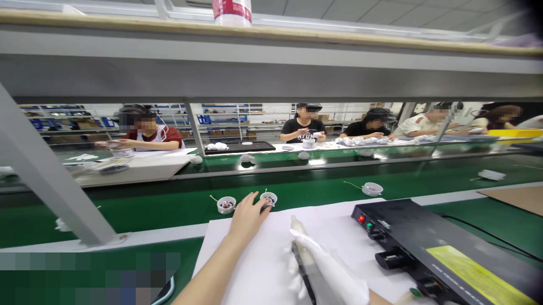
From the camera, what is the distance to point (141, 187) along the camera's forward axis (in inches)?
24.10

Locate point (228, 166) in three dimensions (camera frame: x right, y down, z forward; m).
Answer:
(-0.320, 0.142, 1.016)

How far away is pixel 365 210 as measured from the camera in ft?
1.015

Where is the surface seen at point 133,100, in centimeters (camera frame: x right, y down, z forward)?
(-74.5, -37.2, 71.9)

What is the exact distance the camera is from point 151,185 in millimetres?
622

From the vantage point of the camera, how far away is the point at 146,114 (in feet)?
3.477

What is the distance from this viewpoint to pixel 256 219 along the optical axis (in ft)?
1.027

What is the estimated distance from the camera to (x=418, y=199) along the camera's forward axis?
354mm

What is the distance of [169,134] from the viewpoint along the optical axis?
1.147 meters

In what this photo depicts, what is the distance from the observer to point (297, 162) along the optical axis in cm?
92.1

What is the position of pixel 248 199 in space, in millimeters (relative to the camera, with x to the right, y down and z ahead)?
(-63, 176, 375)

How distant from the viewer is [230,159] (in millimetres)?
1032
